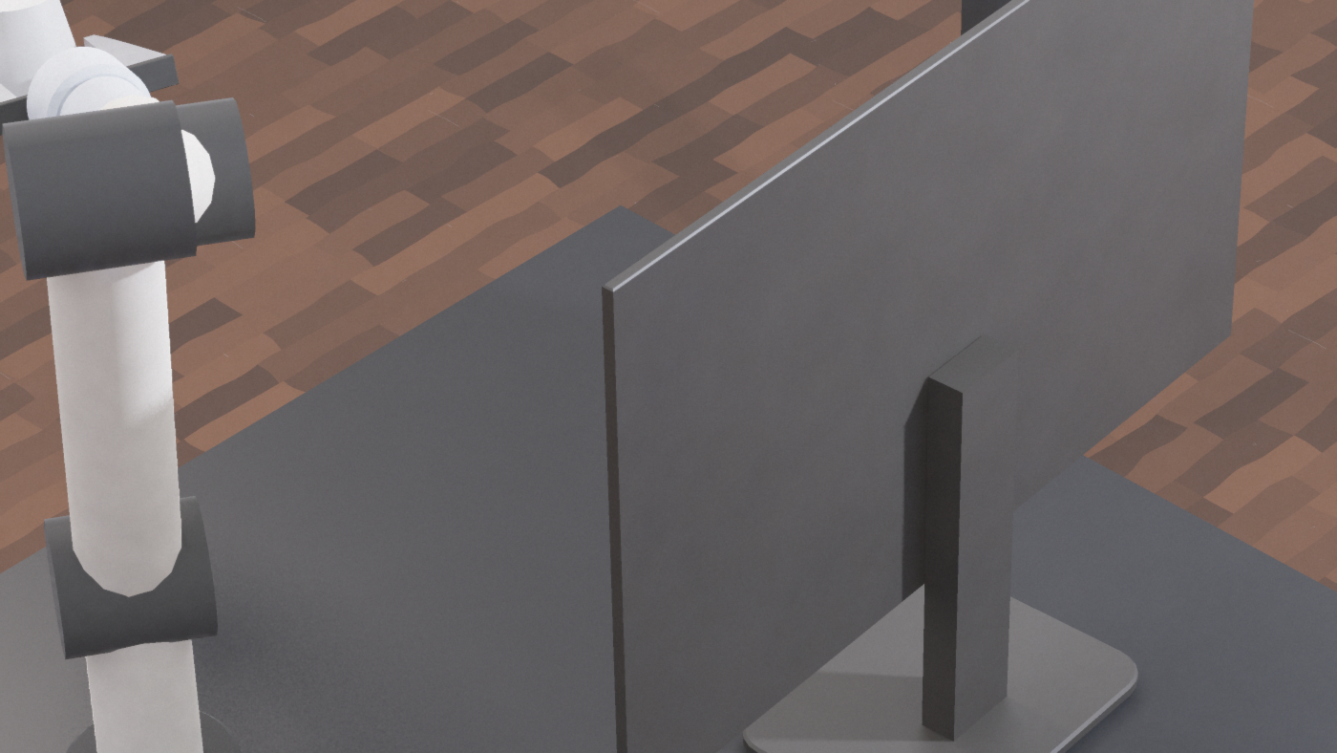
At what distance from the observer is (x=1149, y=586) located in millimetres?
2975

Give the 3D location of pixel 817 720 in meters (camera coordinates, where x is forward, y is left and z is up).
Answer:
(2.860, -0.093, -0.214)

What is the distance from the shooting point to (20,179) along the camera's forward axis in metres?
2.383

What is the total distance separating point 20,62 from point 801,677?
653 mm

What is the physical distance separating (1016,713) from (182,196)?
2.389ft

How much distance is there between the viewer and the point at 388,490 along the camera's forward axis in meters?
3.070

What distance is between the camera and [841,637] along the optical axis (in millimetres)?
2734

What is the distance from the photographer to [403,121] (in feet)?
14.877

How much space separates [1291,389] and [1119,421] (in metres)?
1.274

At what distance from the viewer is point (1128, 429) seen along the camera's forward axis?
4.112m

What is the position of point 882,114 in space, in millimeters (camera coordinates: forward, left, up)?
(2543, -119, 145)

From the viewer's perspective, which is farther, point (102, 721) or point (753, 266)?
point (102, 721)

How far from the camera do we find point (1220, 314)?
2.966 meters

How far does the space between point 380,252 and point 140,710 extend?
1.646 meters

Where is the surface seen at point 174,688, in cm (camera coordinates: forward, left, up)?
(274.1, 29.6, -18.7)

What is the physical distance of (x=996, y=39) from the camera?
2.609 m

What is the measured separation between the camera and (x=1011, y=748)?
2.835 m

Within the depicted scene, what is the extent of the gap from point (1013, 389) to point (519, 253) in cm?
166.3

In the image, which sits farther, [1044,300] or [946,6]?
[946,6]

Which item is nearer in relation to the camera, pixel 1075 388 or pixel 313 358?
pixel 1075 388

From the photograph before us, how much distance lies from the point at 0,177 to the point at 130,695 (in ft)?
5.934

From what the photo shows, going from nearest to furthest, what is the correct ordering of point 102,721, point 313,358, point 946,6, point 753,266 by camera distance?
point 753,266, point 102,721, point 313,358, point 946,6

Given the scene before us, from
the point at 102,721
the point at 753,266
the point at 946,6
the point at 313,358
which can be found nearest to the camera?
the point at 753,266
